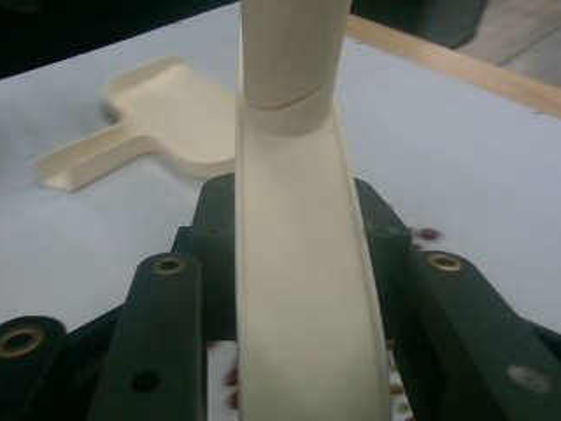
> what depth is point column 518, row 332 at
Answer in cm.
Point column 518, row 332 sits about 5.8 cm away.
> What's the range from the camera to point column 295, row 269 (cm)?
Approximately 7.4 cm.
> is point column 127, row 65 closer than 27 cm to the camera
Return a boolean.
false
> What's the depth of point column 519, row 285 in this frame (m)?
Close to 0.231 m.
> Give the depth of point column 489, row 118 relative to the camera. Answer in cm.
Around 35.0 cm.
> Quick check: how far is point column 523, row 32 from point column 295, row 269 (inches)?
It's about 102.7 in.
